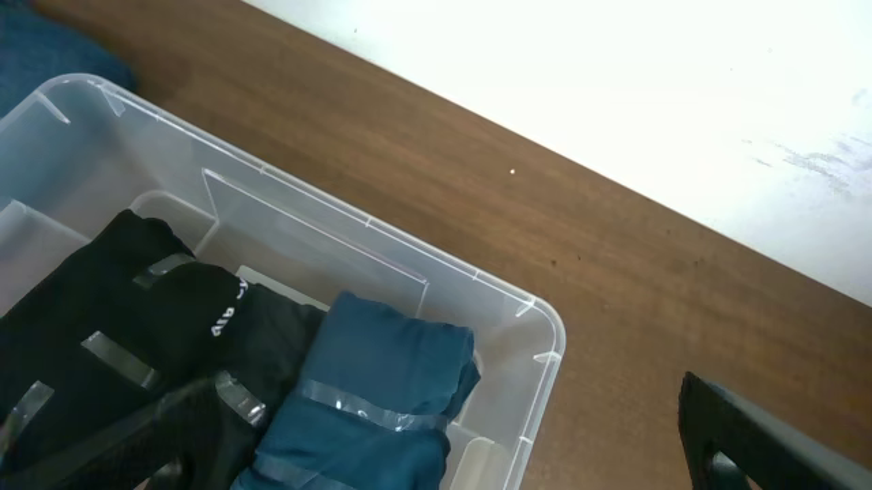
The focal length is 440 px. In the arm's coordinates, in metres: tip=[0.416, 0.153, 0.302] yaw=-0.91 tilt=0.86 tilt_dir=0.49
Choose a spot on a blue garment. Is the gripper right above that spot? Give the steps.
Blue garment: at (388, 358)
Going straight down, the gripper lands at: (368, 426)
Gap right in the picture ≈ 0.011 m
Gap up in the picture ≈ 0.046 m
Picture right, in the arm's axes = (cos(yaw), sin(yaw)) = (cos(-0.91), sin(-0.91)) = (0.614, -0.790)
Picture up, in the arm's axes = (-sin(yaw), cos(yaw)) = (0.790, 0.614)
Move = gap right · picture right + gap up · picture up = 0.011 · (0.614, -0.790) + 0.046 · (0.790, 0.614) = (0.043, 0.020) m
Target = tip + move = (0.416, 0.153) + (0.043, 0.020) = (0.459, 0.173) m
Distance to move = √(0.043² + 0.020²) = 0.047 m
Lined up (within 0.02 m)? 0.047 ≥ 0.02, so no
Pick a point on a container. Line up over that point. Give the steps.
Container: at (101, 155)
Going straight down, the gripper lands at: (368, 426)
Gap right in the picture ≈ -0.223 m
Gap up in the picture ≈ 0.195 m
Picture right, in the arm's axes = (cos(yaw), sin(yaw)) = (cos(-0.91), sin(-0.91)) = (0.614, -0.790)
Picture up, in the arm's axes = (-sin(yaw), cos(yaw)) = (0.790, 0.614)
Move = gap right · picture right + gap up · picture up = -0.223 · (0.614, -0.790) + 0.195 · (0.790, 0.614) = (0.017, 0.296) m
Target = tip + move = (0.416, 0.153) + (0.017, 0.296) = (0.433, 0.449) m
Distance to move = √(0.017² + 0.296²) = 0.296 m
Lined up before the move (within 0.02 m)? 0.296 ≥ 0.02, so no
